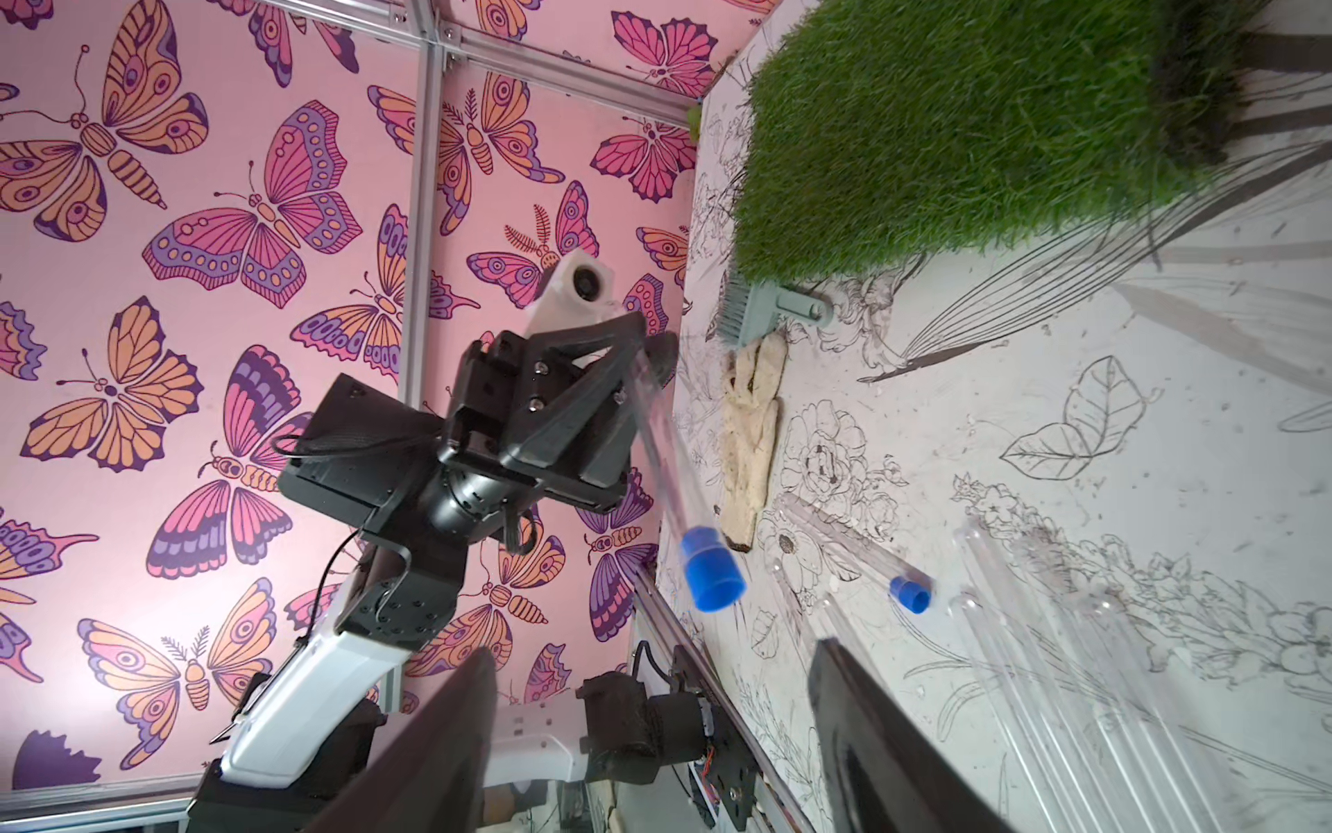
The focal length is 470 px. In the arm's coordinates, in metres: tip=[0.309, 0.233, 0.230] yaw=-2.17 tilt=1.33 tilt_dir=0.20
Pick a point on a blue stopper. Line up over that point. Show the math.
Blue stopper: at (714, 577)
Spot straight below the gripper: (1265, 628)
Error right in the picture ≈ -0.023 m
Error up in the picture ≈ 0.016 m
Picture right, in the arm's axes = (cos(yaw), sin(yaw)) = (cos(-2.17), sin(-2.17)) = (-0.564, -0.826)
Picture up, in the arm's axes = (-sin(yaw), cos(yaw)) = (0.826, -0.564)
Move = error right · picture right + error up · picture up = -0.023 · (-0.564, -0.826) + 0.016 · (0.826, -0.564) = (0.026, 0.010) m
Target = tip + move = (0.309, 0.233) + (0.026, 0.010) = (0.335, 0.243) m
Length of the move = √(0.026² + 0.010²) = 0.028 m
Lined up to begin with (within 0.02 m)? 0.028 ≥ 0.02, so no
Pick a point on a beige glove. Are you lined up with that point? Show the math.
Beige glove: at (760, 359)
Spot straight below the gripper: (1265, 628)
Error right in the picture ≈ -0.281 m
Error up in the picture ≈ 0.195 m
Picture right, in the arm's axes = (cos(yaw), sin(yaw)) = (cos(-2.17), sin(-2.17)) = (-0.564, -0.826)
Picture up, in the arm's axes = (-sin(yaw), cos(yaw)) = (0.826, -0.564)
Move = error right · picture right + error up · picture up = -0.281 · (-0.564, -0.826) + 0.195 · (0.826, -0.564) = (0.320, 0.122) m
Target = tip + move = (0.309, 0.233) + (0.320, 0.122) = (0.629, 0.355) m
Length of the move = √(0.320² + 0.122²) = 0.342 m
Lined up (within 0.02 m)? 0.342 ≥ 0.02, so no
